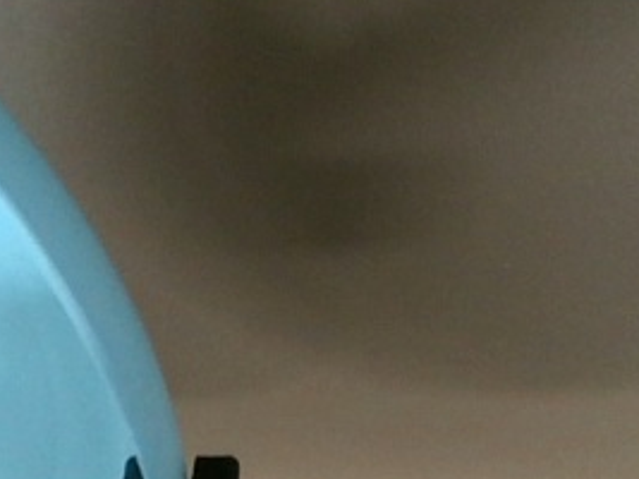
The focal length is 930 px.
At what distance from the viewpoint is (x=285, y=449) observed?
34.9cm

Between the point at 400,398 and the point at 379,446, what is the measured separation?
24 millimetres

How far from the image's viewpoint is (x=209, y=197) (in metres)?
0.300

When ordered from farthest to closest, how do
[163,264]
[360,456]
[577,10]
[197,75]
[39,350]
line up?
[360,456]
[163,264]
[197,75]
[577,10]
[39,350]

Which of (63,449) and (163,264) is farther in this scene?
(163,264)

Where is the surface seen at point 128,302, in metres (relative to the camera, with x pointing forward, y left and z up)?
(0.141, 0.029, -0.010)

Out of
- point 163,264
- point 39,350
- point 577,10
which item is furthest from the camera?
point 163,264

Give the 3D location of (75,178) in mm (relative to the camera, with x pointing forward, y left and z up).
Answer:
(311, 84, 21)

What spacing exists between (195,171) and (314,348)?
0.074m

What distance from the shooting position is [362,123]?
27.3 centimetres

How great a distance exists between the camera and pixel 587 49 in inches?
9.64

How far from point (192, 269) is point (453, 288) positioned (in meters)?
0.088

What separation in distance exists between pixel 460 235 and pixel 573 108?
0.052 metres

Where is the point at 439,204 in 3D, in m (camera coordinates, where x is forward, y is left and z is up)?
(0.280, -0.035, 0.011)

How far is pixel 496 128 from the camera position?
0.861 ft

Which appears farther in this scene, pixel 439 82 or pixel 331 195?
pixel 331 195

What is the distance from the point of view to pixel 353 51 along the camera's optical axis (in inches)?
10.30

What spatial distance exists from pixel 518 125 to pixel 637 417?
0.105 metres

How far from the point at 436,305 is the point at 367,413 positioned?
0.177ft

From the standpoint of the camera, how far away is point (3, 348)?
0.175 metres

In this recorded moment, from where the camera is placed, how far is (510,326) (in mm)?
296

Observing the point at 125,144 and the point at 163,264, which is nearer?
the point at 125,144

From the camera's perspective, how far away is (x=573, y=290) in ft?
0.930
